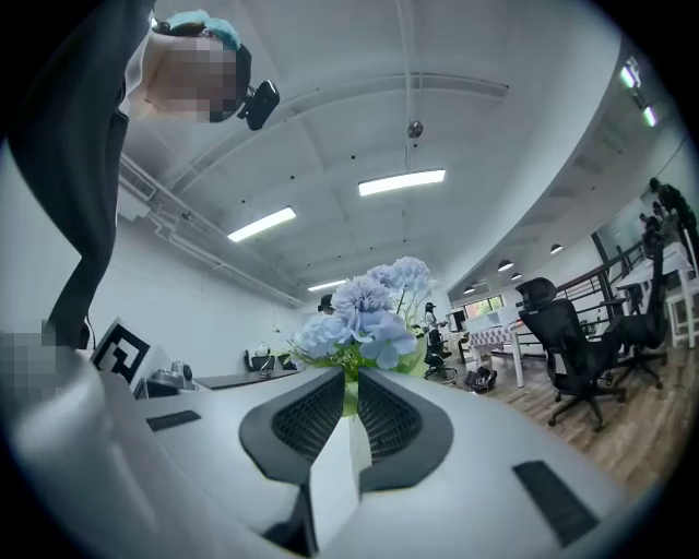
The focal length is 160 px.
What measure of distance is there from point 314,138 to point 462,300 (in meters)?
6.15

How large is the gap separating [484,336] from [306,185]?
386.2 centimetres

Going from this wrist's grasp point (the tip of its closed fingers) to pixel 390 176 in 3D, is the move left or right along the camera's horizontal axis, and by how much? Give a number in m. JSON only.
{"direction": "right", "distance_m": 0.543}

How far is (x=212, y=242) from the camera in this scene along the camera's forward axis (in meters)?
3.01

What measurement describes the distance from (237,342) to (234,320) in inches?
20.94

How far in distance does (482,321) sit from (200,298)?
17.107 feet

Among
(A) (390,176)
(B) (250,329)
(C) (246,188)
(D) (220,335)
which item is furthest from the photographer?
(B) (250,329)

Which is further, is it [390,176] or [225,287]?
[225,287]

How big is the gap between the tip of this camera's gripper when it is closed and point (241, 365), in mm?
4509

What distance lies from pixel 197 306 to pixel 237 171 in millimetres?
2653

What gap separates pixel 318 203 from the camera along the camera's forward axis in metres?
3.17

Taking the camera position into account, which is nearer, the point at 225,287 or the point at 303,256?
the point at 225,287

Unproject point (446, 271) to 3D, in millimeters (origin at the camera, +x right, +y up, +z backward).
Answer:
(3254, 479, -5088)

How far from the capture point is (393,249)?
17.424ft

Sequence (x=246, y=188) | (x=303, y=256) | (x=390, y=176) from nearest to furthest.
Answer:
1. (x=390, y=176)
2. (x=246, y=188)
3. (x=303, y=256)

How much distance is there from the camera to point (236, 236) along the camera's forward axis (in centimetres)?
234.9

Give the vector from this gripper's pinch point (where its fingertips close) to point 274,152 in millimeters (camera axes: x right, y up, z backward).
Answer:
(-1119, 2066, -1862)

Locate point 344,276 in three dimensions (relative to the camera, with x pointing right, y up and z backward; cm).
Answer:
(-18.4, 33.3, -629.6)

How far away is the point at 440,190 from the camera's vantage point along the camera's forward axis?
3114 mm

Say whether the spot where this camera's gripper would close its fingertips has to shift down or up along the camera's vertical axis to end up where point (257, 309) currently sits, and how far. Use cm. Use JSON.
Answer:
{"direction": "down", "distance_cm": 63.0}

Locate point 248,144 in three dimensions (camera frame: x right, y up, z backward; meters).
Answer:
(-1.452, 2.032, -1.725)

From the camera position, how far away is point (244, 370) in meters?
3.33

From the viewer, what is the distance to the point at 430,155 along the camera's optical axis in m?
2.32

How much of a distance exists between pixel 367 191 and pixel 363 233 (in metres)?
2.34

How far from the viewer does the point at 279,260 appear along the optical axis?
4916 millimetres

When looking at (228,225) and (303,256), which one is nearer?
(228,225)

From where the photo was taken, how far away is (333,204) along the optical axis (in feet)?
10.74
